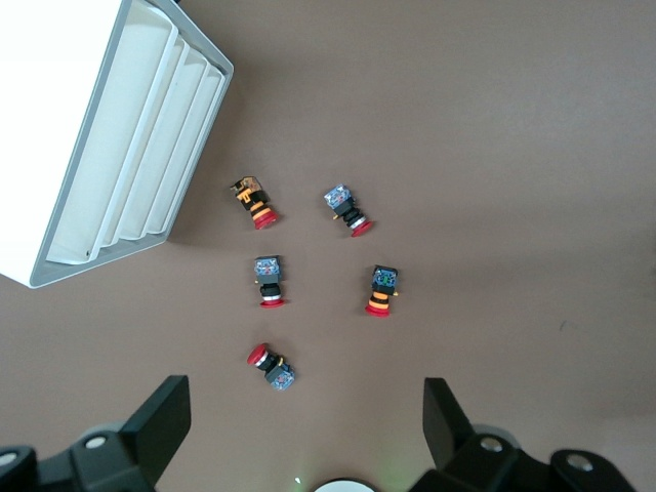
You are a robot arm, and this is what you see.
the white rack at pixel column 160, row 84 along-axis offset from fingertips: 26.2 cm
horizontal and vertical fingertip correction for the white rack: 16.6 cm left, then 21.1 cm up
